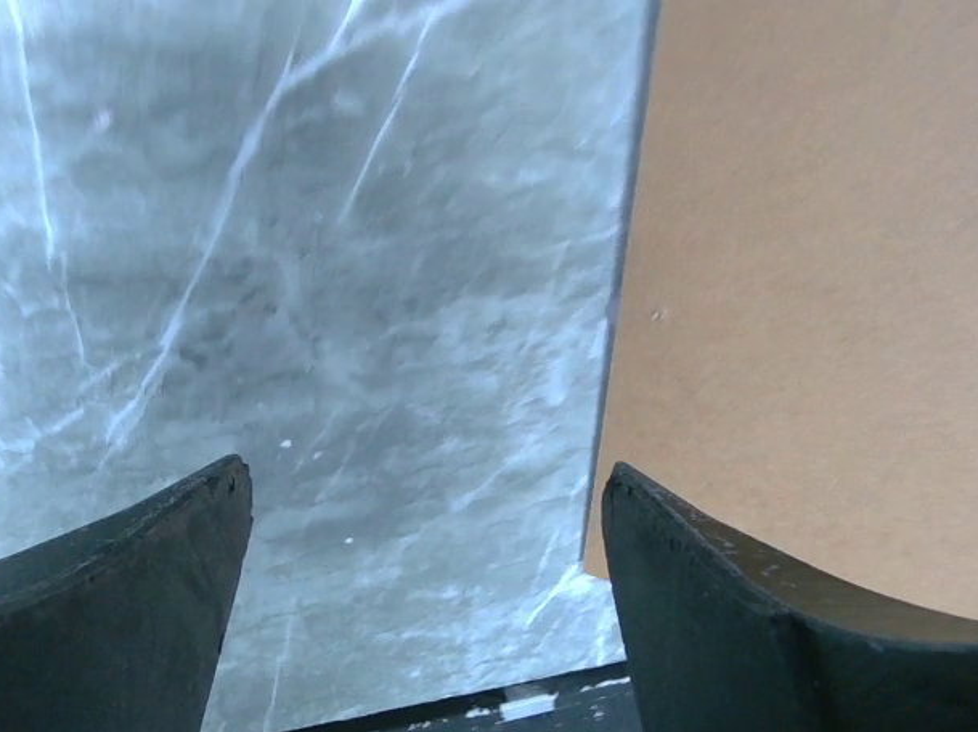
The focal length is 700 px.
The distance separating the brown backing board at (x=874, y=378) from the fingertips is 23.7 centimeters.
